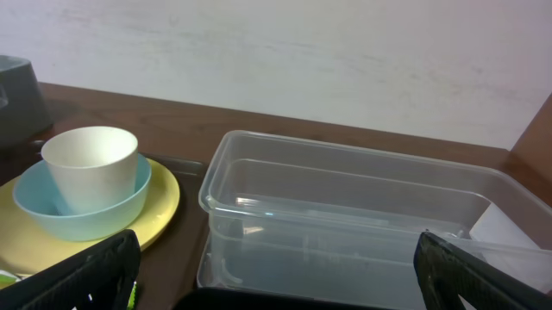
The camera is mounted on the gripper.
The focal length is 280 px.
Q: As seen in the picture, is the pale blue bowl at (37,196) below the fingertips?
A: no
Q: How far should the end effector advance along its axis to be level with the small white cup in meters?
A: 0.180 metres
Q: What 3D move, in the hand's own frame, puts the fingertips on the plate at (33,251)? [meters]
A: left: 0.217 metres; down: 0.113 metres; forward: 0.118 metres
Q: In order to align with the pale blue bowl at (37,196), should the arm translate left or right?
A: left
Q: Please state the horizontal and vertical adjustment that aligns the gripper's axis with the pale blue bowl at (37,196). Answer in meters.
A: left: 0.229 metres; down: 0.078 metres
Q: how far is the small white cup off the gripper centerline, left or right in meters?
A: left: 0.186 metres
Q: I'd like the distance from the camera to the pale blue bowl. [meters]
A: 0.268 metres
